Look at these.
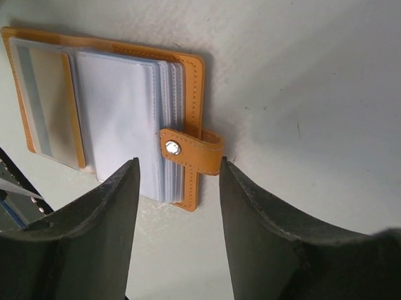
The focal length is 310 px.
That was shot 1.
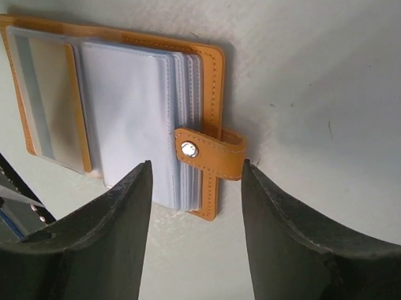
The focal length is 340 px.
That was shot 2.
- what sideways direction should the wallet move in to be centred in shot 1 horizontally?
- Right
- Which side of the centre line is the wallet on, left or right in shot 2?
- Left
